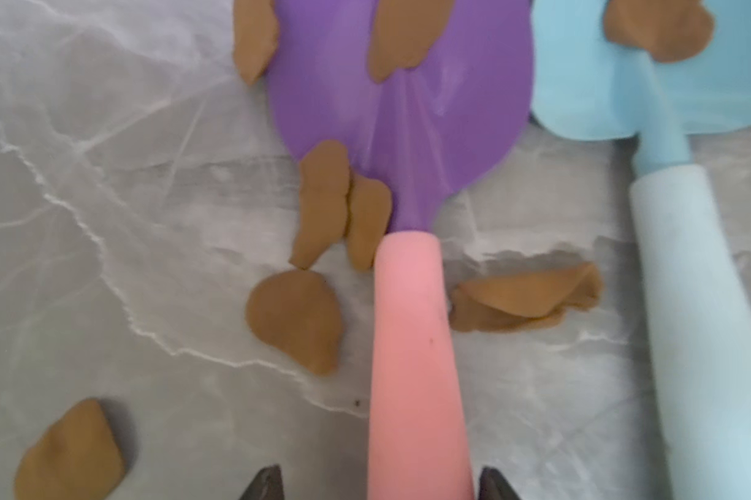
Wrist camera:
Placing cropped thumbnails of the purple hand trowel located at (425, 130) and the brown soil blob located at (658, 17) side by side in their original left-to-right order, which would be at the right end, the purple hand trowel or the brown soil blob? The brown soil blob.
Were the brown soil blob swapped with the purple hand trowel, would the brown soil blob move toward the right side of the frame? No.
